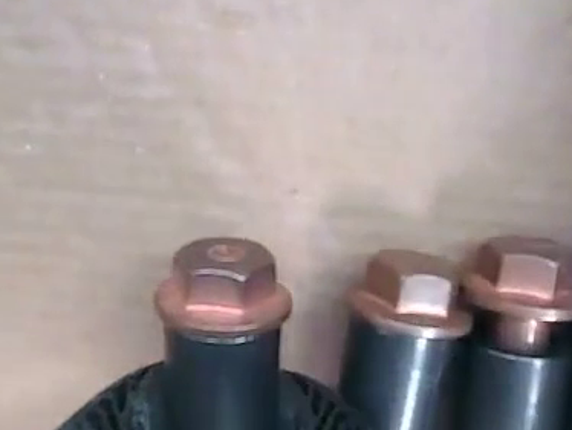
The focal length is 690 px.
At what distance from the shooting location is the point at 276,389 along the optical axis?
4.36 inches

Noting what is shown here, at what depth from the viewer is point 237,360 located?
0.338 ft

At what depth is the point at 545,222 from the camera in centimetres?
12.7

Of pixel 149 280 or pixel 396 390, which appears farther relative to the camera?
pixel 149 280

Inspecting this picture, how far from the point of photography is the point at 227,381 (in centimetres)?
10.4

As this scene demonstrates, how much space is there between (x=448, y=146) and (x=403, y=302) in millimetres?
32

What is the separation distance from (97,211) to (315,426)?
0.194 feet

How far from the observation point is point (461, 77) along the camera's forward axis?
12.4 centimetres

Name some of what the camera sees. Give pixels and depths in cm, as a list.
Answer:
- sleeved bolt [221, 296]: 10.4 cm
- cardboard box [81, 78]: 12.9 cm

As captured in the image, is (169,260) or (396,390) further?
(169,260)

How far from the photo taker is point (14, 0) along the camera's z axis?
128mm

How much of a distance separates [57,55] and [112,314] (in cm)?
4.9

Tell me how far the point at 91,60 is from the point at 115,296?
0.145 feet

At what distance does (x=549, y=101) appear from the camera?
124 millimetres

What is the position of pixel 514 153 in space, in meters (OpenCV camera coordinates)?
(0.042, -0.011, 0.126)

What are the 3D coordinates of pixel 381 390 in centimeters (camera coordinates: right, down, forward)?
(1.6, 2.9, 11.2)

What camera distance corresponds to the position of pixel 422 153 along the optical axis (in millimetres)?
127
